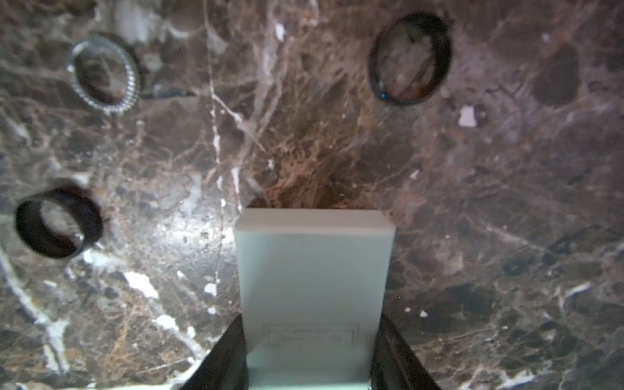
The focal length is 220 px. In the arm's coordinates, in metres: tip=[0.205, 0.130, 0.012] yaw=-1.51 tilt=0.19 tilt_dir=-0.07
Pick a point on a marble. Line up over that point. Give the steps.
Marble: at (258, 121)
Going straight down, the gripper lands at: (309, 317)
Gap right in the picture: about -0.017 m
Gap up in the picture: about 0.078 m
Picture right, in the arm's axes = (cos(yaw), sin(yaw)) = (cos(-1.51), sin(-1.51)) = (0.061, -0.998)
Picture up, in the arm's axes = (-sin(yaw), cos(yaw)) = (0.998, 0.061)
Move = gap right * picture right + gap up * picture up = -0.017 * (0.061, -0.998) + 0.078 * (0.998, 0.061) = (0.077, 0.022) m
Goal = tip + move = (0.205, 0.130) + (0.077, 0.022) = (0.282, 0.152) m
Distance to move = sqrt(0.077^2 + 0.022^2) = 0.080 m
Lined up to begin with (within 0.02 m)? 0.080 >= 0.02, so no
